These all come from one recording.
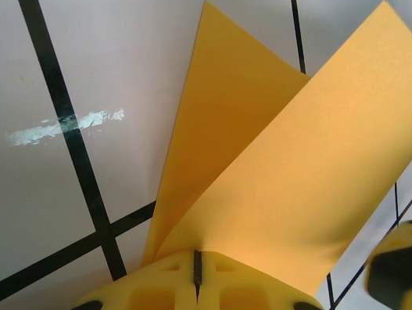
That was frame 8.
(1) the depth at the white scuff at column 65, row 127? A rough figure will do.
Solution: 7 centimetres
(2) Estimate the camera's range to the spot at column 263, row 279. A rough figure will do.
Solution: 7 centimetres
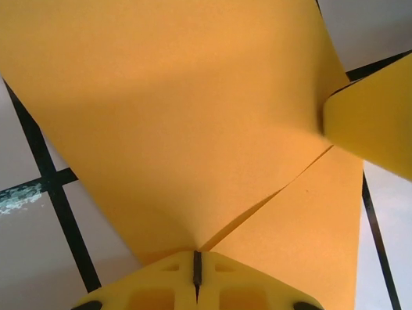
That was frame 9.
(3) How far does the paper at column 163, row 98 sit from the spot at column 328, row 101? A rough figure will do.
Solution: 5 centimetres
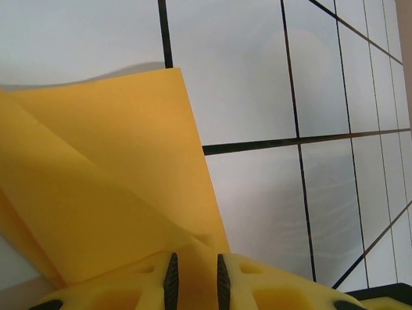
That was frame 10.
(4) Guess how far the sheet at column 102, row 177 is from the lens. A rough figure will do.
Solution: 9 centimetres
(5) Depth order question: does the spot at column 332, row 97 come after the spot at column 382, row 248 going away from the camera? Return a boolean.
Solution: false
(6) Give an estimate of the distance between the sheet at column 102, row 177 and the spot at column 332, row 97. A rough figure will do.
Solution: 20 centimetres
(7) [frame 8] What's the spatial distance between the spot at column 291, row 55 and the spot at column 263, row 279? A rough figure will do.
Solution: 9 centimetres
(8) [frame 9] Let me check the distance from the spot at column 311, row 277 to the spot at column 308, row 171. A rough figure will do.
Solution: 4 centimetres
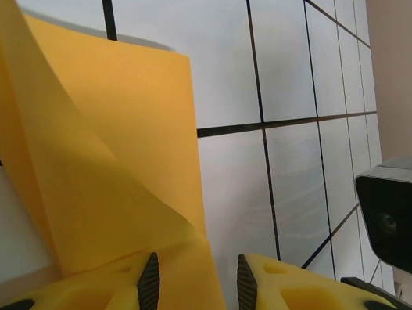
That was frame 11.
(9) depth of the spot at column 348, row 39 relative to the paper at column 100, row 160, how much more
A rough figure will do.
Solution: 29 centimetres
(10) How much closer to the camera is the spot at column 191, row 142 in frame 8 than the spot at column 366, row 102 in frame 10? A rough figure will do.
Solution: 22 centimetres
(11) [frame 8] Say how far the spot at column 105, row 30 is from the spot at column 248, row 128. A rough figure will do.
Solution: 6 centimetres
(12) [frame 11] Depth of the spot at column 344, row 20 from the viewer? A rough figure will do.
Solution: 37 centimetres
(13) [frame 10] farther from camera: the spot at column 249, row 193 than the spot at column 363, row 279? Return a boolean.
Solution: false
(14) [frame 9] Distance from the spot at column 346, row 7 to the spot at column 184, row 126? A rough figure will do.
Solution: 8 centimetres
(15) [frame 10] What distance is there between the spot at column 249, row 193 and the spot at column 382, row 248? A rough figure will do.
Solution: 24 centimetres
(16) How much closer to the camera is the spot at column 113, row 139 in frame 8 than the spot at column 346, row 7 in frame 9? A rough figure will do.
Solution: 4 centimetres
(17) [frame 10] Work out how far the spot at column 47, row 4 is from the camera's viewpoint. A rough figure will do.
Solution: 8 centimetres
